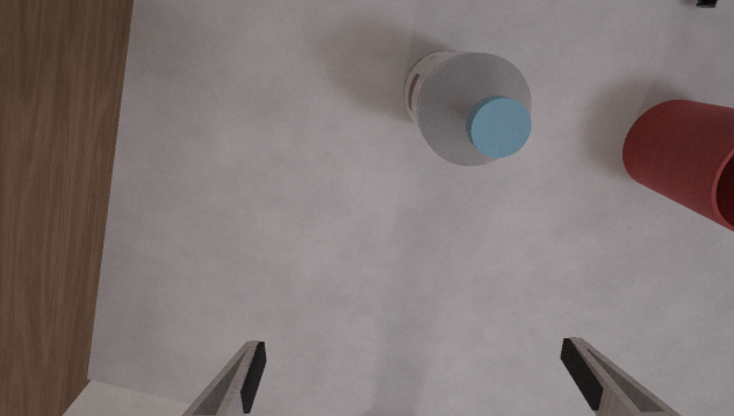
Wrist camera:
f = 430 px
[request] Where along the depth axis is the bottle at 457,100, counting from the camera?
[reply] 23.8 cm
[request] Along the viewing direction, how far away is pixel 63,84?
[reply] 30.2 cm
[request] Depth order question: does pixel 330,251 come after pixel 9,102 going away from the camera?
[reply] yes
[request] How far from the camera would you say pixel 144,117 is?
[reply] 39.1 cm
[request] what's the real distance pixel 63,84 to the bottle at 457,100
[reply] 27.5 cm
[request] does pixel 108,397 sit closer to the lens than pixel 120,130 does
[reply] no
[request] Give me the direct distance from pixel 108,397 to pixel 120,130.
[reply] 139.9 cm
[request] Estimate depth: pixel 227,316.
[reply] 46.9 cm
